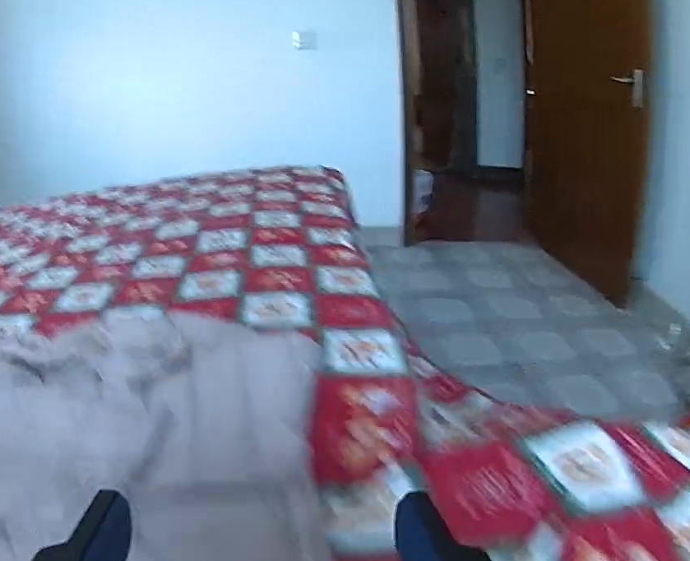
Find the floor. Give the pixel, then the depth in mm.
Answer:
[561, 336], 1744 mm

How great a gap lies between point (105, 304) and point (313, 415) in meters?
0.384

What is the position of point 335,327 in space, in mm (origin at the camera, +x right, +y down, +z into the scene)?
(-10, 54, 582)

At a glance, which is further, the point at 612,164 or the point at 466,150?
the point at 466,150

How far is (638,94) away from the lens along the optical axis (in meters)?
1.639

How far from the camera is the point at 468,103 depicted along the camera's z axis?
3.786 m

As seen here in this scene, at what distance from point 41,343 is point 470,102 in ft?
12.678

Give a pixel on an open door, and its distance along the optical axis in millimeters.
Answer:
(585,54), 1927 millimeters

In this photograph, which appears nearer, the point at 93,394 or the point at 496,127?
the point at 93,394

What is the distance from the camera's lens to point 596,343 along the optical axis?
1.701 metres

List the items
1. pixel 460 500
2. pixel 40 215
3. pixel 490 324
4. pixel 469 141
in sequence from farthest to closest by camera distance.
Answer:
pixel 469 141 > pixel 490 324 > pixel 40 215 > pixel 460 500

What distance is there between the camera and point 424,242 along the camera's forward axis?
260.1cm

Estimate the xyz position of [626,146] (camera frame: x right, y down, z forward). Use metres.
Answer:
(1.159, -0.584, 1.795)

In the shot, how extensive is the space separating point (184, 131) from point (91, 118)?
1.467 ft

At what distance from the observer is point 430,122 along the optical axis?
3.794 metres

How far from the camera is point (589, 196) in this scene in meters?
2.119

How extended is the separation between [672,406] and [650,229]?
0.811m

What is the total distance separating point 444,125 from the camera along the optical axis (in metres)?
3.819

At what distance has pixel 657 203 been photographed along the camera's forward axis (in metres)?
1.778
